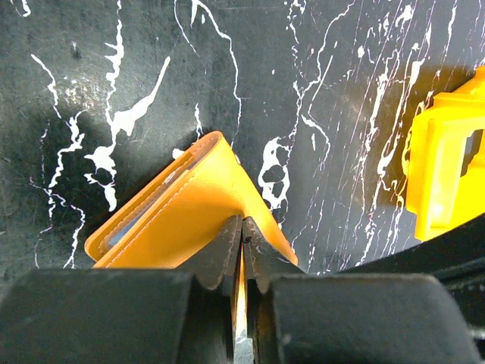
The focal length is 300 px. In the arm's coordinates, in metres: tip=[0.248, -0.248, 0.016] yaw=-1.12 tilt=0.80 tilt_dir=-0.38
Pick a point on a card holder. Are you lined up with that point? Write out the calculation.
Card holder: at (177, 214)
Where the gripper would land if lowered vertically: (227, 215)
Error right in the image ≈ -0.035 m
Error up in the image ≈ 0.016 m
Image right, in the arm's axes = (cos(yaw), sin(yaw)) = (cos(-1.12), sin(-1.12)) = (0.436, -0.900)
Image up, in the arm's axes = (-sin(yaw), cos(yaw)) = (0.900, 0.436)
Move = error right × image right + error up × image up = -0.035 × (0.436, -0.900) + 0.016 × (0.900, 0.436) = (-0.001, 0.038) m
Goal = tip + move = (0.248, -0.248) + (-0.001, 0.038) = (0.247, -0.210) m
Length of the move = √((-0.001)² + 0.038²) = 0.038 m
Lined up (within 0.02 m)? 0.038 ≥ 0.02, so no
